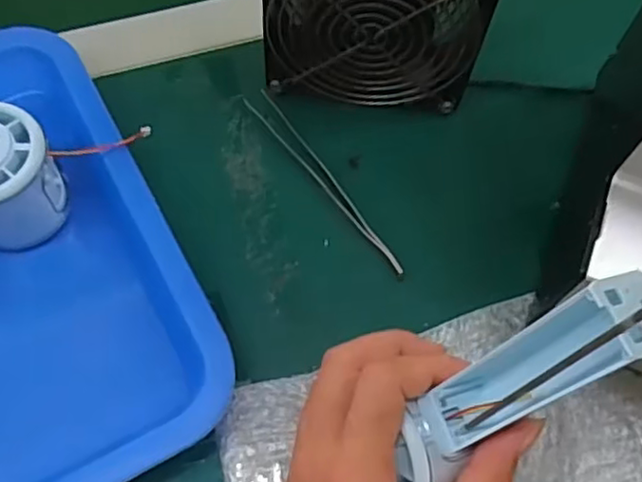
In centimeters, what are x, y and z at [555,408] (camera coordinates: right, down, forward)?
(11.5, 8.2, 32.8)

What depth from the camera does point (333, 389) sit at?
0.272 meters

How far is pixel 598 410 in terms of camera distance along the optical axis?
33.5 cm

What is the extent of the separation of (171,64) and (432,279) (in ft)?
0.693

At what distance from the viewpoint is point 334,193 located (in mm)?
383

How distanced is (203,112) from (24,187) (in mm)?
123

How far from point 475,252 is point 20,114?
0.246 metres

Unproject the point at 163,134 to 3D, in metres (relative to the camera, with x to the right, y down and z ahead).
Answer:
(-0.093, -0.063, 0.396)

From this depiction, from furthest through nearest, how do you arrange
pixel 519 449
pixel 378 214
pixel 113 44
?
pixel 113 44, pixel 378 214, pixel 519 449

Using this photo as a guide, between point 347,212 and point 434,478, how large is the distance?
0.532 feet

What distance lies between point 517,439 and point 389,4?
22.0cm

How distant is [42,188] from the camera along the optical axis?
0.336 m

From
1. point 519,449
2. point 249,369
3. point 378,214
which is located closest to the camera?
point 519,449

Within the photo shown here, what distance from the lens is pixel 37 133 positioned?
1.067ft

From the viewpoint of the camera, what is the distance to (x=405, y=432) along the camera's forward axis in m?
0.262

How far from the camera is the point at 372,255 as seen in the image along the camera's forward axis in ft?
1.203

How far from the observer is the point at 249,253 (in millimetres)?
368

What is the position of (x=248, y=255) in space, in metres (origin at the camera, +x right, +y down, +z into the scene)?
(-0.040, 0.008, 0.367)

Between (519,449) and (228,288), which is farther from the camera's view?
(228,288)

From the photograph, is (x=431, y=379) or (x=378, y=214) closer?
(x=431, y=379)

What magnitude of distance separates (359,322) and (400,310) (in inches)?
0.89

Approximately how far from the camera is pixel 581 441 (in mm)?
328

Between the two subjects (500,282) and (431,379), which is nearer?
(431,379)
